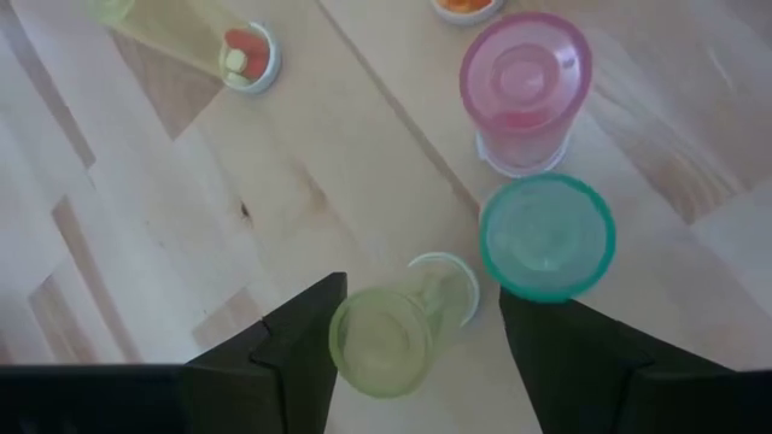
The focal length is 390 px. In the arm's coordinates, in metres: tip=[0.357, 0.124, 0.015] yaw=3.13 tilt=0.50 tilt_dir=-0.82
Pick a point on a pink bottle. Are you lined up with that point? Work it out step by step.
Pink bottle: pixel (526, 66)
Going straight down, the gripper lands at: (425, 285)
Error right in the image ~ 0.026 m
Error up in the image ~ 0.045 m
Image right, in the arm's axes = (cos(yaw), sin(yaw)) = (cos(3.13), sin(3.13)) = (-1.000, 0.012)
Image up, in the arm's axes = (-sin(yaw), cos(yaw)) = (-0.012, -1.000)
Move = error right * image right + error up * image up = 0.026 * (-1.000, 0.012) + 0.045 * (-0.012, -1.000) = (-0.027, -0.045) m
Target = tip + move = (0.357, 0.124) + (-0.027, -0.045) = (0.330, 0.079) m
Distance to move = sqrt((-0.027)**2 + (-0.045)**2) = 0.052 m
Lined up (within 0.02 m)? 0.052 >= 0.02, so no
